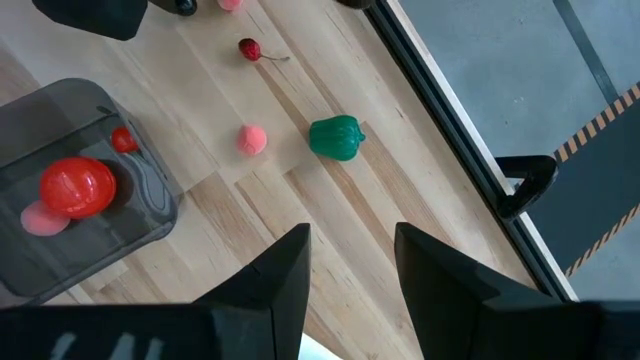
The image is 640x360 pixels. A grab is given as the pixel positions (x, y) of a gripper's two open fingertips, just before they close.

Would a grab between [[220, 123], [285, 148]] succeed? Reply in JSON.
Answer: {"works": true}

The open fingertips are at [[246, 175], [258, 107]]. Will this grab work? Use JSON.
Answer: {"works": true}

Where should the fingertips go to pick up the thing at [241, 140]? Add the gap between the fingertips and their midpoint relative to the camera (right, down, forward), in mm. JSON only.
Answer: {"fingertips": [[228, 143], [275, 139]], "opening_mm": 48, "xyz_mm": [-78, -42, 342]}

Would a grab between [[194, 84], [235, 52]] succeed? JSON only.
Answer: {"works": false, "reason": "misses"}

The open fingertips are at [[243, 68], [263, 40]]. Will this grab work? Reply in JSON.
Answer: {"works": true}

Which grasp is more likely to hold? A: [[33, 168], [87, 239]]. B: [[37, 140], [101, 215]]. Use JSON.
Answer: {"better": "A", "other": "blocked"}

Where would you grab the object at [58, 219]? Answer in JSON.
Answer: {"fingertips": [[51, 158], [92, 229]]}

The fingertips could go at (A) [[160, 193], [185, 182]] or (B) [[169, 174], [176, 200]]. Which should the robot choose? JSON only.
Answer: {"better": "A", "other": "too_narrow"}

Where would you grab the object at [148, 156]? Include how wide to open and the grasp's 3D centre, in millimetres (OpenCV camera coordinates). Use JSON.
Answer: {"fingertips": [[148, 173], [179, 164]], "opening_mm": 30, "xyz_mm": [-158, -12, 314]}

